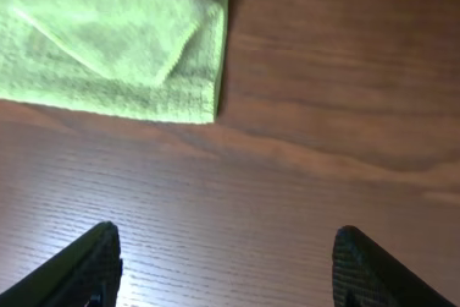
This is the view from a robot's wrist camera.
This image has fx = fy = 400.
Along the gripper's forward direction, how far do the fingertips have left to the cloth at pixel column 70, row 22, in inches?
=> Approximately 8.1 in.
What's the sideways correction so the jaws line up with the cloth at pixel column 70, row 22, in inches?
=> 4.3 in left.
